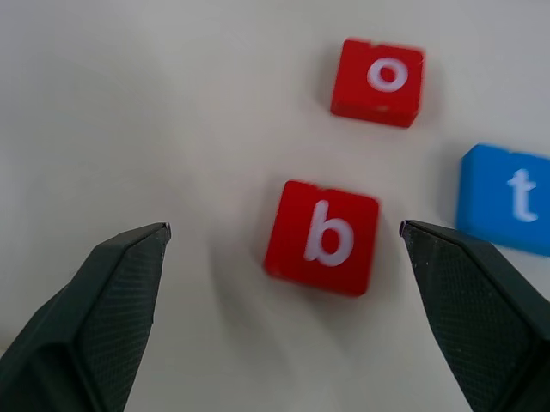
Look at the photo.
Prompt: Depth estimate for pixel (494, 288), please.
Response: 6.3 cm

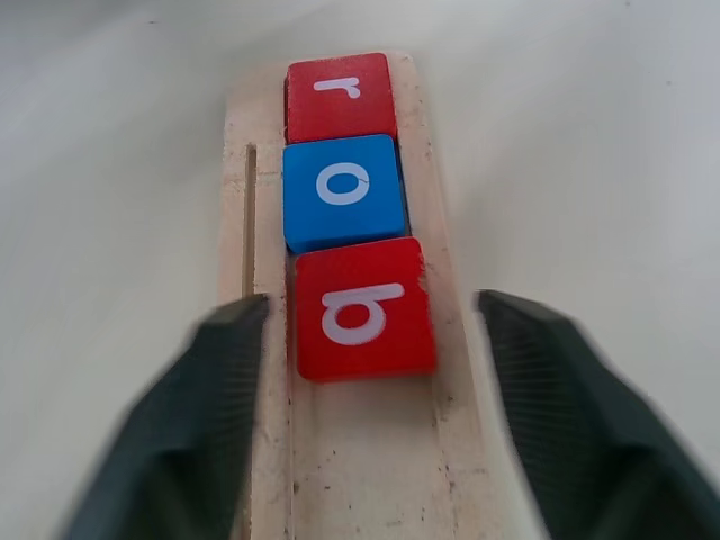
Prompt: Depth estimate for pixel (396, 495), please.
Response: 9.6 cm

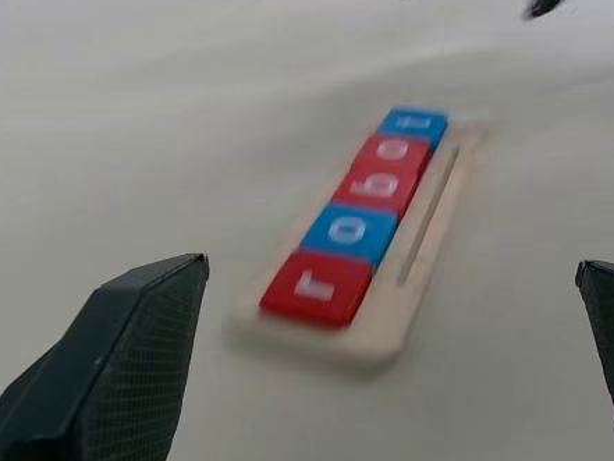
Prompt: Depth estimate for pixel (337, 181), please.
Response: 28.5 cm

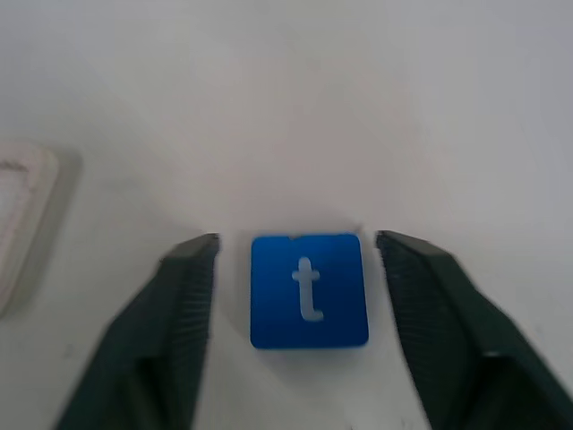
Prompt: Depth estimate for pixel (308, 320), please.
Response: 9.7 cm

